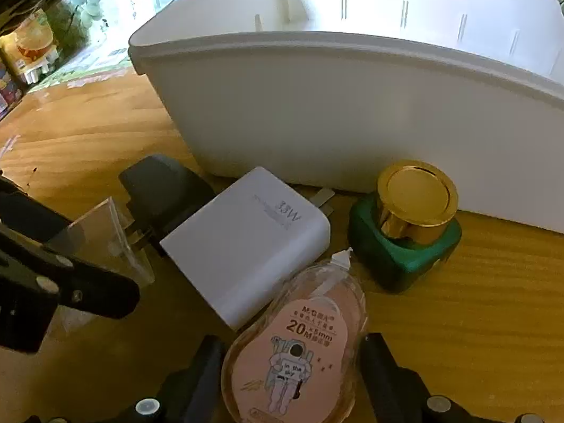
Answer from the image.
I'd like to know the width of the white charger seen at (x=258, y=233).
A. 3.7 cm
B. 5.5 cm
B.
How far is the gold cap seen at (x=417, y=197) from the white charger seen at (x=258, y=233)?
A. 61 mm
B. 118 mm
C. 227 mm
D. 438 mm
A.
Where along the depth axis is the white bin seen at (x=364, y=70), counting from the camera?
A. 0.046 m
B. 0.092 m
B.
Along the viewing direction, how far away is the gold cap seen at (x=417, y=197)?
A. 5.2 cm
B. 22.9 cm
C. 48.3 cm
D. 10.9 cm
D.
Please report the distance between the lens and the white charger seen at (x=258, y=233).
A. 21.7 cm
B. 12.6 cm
B.
